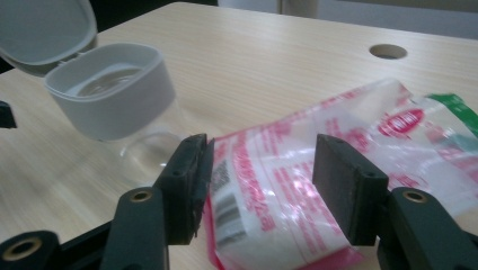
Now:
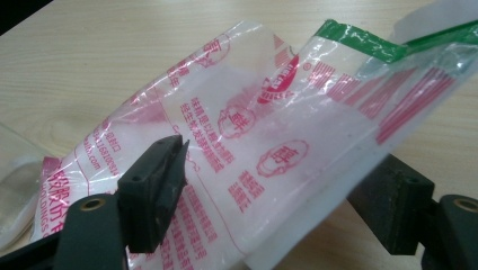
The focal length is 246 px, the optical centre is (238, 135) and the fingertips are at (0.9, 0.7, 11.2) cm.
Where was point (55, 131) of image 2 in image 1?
[183, 116]
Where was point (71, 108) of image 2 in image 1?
[190, 101]
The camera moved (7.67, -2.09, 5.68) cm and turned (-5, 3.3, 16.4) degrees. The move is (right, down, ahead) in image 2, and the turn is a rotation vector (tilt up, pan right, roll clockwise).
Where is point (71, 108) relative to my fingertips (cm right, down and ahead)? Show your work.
Same point in image 1: (190, 101)
Lens distortion: small
Without the rotation = (190, 101) rotated by (5, -3.3, -16.4) degrees = (164, 96)
Shift in x = 164 - 71 = 93 px
Pixels from centre = 164 - 238 = -74 px
Depth = (focal length * move right - pixels from centre * move ahead) / shift = (246 * 7.67 - (-74) * 5.68) / 93 = (1886.82 - (-420.32)) / 93 = 2307.14 / 93 = 24.8 cm
Right of the camera: about -17.0 cm
Down from the camera: about -2.7 cm
From the fingertips = (right, down, depth) - fingertips = (-17.0, -2.7, 24.8) - (0.9, 0.7, 11.2) = (-17.9, -3.4, 13.6) cm
Between the fingers? no
